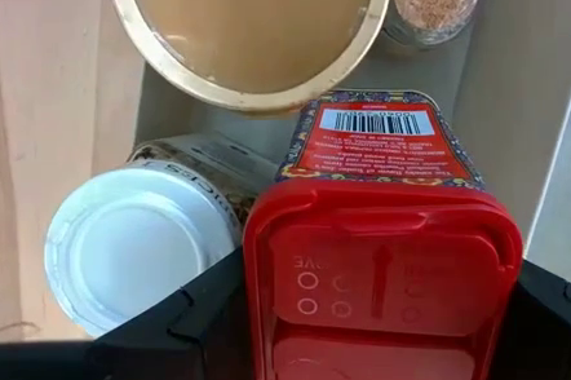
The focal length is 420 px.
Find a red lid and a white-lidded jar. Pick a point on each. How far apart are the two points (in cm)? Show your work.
Red lid: at (384, 259), depth ≈ 7.2 cm
White-lidded jar: at (145, 226), depth ≈ 9.9 cm
Gap across the image ≈ 5.3 cm
Depth gap = 9.9 − 7.2 = 2.7 cm
Total distance = √(gap across the image² + depth gap²) = √(5.3² + 2.7²) = 5.9 cm
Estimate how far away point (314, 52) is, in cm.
9.2
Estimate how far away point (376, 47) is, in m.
0.201
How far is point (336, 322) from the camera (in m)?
0.078
